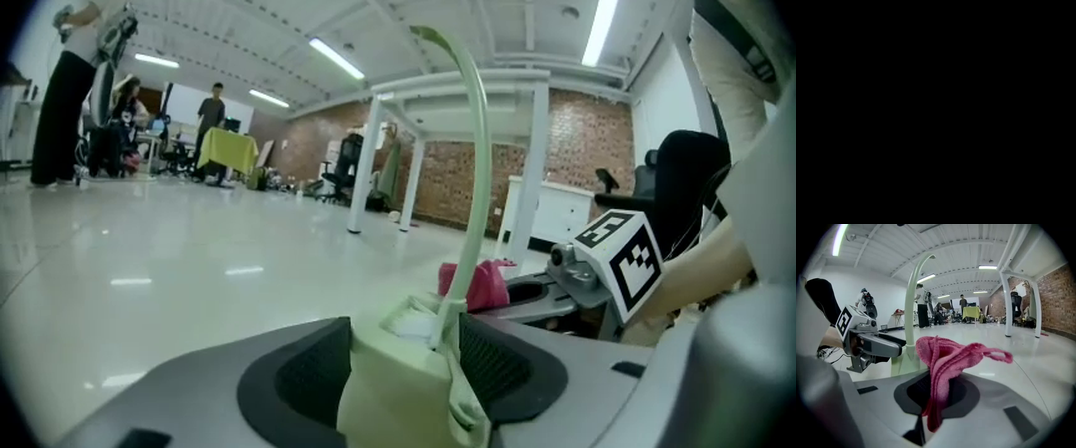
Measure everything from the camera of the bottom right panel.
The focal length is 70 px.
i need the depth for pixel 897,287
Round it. It's 275 cm away.
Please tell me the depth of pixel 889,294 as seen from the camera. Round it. 242 cm.
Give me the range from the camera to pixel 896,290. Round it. Around 273 cm.
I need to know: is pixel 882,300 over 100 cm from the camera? Yes
